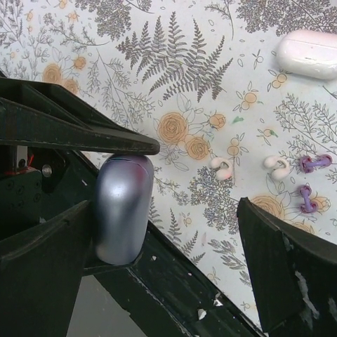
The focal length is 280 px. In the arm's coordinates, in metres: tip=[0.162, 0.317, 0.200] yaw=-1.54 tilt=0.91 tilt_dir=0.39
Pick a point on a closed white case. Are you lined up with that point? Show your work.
Closed white case: at (314, 54)
Spot straight below the gripper: (234, 182)
Gap right in the picture ≈ 0.080 m
Gap up in the picture ≈ 0.124 m
Picture right, in the arm's axes = (cos(yaw), sin(yaw)) = (cos(-1.54), sin(-1.54)) = (0.031, -1.000)
Picture up, in the arm's axes = (-sin(yaw), cos(yaw)) = (1.000, 0.031)
Move = gap right × picture right + gap up × picture up = 0.080 × (0.031, -1.000) + 0.124 × (1.000, 0.031) = (0.126, -0.076) m
New position = tip + move = (0.162, 0.317) + (0.126, -0.076) = (0.288, 0.241) m
Distance to move = √(0.126² + (-0.076)²) = 0.147 m
Lined up (within 0.02 m)? 0.147 ≥ 0.02, so no
